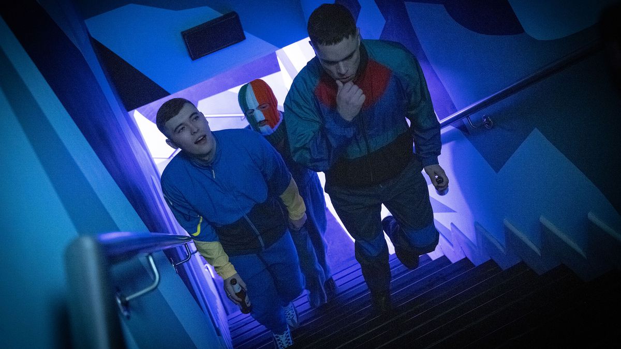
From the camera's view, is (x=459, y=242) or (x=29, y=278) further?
(x=459, y=242)

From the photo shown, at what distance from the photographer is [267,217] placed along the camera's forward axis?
2.27 meters

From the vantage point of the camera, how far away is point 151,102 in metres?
3.07

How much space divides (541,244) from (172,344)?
1.79 metres

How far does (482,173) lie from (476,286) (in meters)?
0.67

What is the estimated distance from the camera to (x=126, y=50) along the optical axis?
9.17ft

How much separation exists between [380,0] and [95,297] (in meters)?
2.30

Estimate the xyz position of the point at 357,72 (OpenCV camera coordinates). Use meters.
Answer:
(0.21, -0.46, 1.69)

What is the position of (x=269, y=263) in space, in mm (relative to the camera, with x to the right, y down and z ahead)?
(-258, 568, 2377)

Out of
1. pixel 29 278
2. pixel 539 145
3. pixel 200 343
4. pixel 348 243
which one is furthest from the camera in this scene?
pixel 348 243

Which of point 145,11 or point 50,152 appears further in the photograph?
point 145,11

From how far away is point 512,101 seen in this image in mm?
1635

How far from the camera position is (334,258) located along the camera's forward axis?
442cm

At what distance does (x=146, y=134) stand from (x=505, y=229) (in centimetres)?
307

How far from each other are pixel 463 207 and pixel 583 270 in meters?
0.98

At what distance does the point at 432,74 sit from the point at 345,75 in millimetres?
826

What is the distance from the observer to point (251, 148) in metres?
2.11

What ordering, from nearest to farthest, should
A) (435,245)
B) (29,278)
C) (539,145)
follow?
(29,278) → (539,145) → (435,245)

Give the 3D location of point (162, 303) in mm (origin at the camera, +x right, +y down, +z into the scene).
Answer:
(-617, 536, 1557)

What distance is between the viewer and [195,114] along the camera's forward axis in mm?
1973

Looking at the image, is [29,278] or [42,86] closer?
[29,278]

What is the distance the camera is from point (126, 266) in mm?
1158

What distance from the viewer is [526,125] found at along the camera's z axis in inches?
63.8
